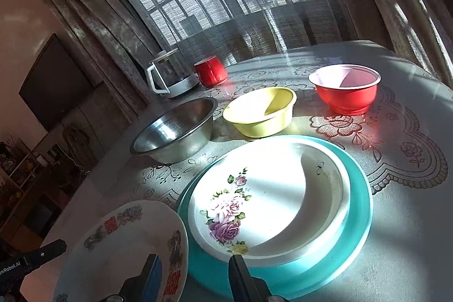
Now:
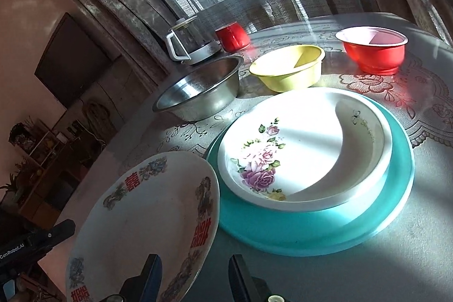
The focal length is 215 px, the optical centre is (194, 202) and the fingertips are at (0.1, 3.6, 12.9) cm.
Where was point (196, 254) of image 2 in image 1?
out of view
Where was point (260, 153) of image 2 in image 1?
[228, 205]
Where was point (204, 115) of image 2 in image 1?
[178, 158]
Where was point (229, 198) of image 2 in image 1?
[197, 251]
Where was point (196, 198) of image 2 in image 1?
[168, 249]
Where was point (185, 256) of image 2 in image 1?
[159, 301]
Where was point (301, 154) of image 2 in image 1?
[265, 206]
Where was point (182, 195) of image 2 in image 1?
[156, 243]
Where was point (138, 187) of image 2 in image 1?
[116, 231]
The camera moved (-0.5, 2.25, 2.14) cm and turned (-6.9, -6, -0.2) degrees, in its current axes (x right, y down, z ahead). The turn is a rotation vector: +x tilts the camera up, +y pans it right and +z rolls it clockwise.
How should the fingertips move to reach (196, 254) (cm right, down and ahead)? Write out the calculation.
In image 1: out of view, so can't triangulate
Estimated depth ~ 13.4 cm
Right of the camera = (x - centre x) * depth / focal length = (196 - 194) * 13.4 / 215 = 0.1 cm
Down from the camera = (y - centre y) * depth / focal length = (254 - 202) * 13.4 / 215 = 3.2 cm
Offset = (right, down, depth) - fingertips = (0.1, 3.2, 13.4) - (0.1, 3.6, 12.9) = (0.0, -0.4, 0.5) cm
Between the fingers? maybe
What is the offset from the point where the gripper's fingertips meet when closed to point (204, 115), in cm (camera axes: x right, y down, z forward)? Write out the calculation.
In image 1: (178, 158)
Lens distortion: too large to triangulate
Estimated depth ~ 30.9 cm
Right of the camera ~ 1.5 cm
Down from the camera ~ -13.4 cm
Offset = (right, down, depth) - fingertips = (1.5, -13.4, 30.9) - (0.1, 3.6, 12.9) = (1.4, -17.0, 18.0) cm
Between the fingers? no
